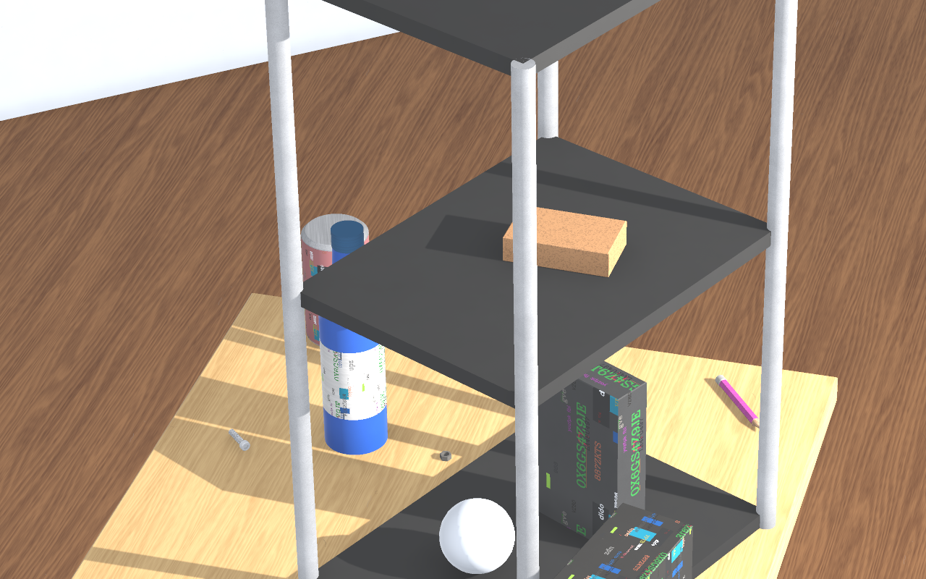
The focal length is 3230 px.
Find out if pixel column 176, row 259 is farther than 9 metres from the camera no
Estimate the distance between the camera and the box at column 592, row 449. Use m. about 2.83 metres
Who's farther from the camera here, the bottle at column 351, row 372 or pixel column 178, row 17? pixel column 178, row 17
